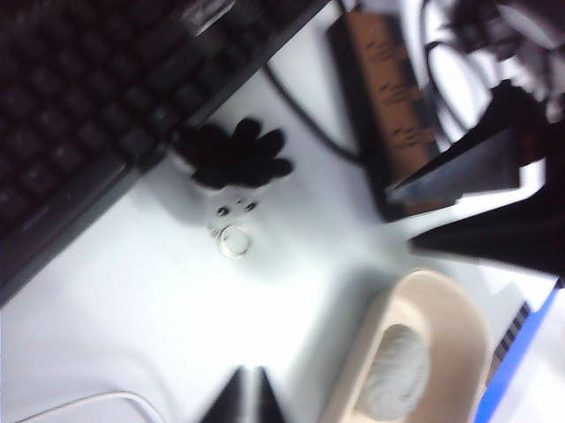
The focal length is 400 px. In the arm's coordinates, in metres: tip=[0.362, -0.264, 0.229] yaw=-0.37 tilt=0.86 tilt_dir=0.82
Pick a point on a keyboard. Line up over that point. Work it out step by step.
Keyboard: at (102, 77)
Spot straight below the gripper: (158, 340)
Gap right in the picture: about -0.054 m
Gap up in the picture: about 0.153 m
Picture right, in the arm's axes = (cos(yaw), sin(yaw)) = (cos(-0.37), sin(-0.37)) = (0.932, -0.362)
Picture up, in the arm's axes = (-sin(yaw), cos(yaw)) = (0.362, 0.932)
Move = gap right * picture right + gap up * picture up = -0.054 * (0.932, -0.362) + 0.153 * (0.362, 0.932) = (0.005, 0.162) m
New position = tip + move = (0.362, -0.264) + (0.005, 0.162) = (0.367, -0.102) m
Length of the move = sqrt(0.005^2 + 0.162^2) = 0.162 m
Lined up to begin with (within 0.02 m)? 0.162 >= 0.02, so no
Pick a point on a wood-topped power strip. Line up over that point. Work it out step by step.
Wood-topped power strip: at (389, 116)
Spot straight below the gripper: (158, 340)
Gap right in the picture: about 0.172 m
Gap up in the picture: about 0.191 m
Picture right, in the arm's axes = (cos(yaw), sin(yaw)) = (cos(-0.37), sin(-0.37)) = (0.932, -0.362)
Picture up, in the arm's axes = (-sin(yaw), cos(yaw)) = (0.362, 0.932)
Move = gap right * picture right + gap up * picture up = 0.172 * (0.932, -0.362) + 0.191 * (0.362, 0.932) = (0.229, 0.116) m
New position = tip + move = (0.362, -0.264) + (0.229, 0.116) = (0.591, -0.148) m
Length of the move = sqrt(0.229^2 + 0.116^2) = 0.257 m
Lined up to begin with (within 0.02 m)? 0.257 >= 0.02, so no
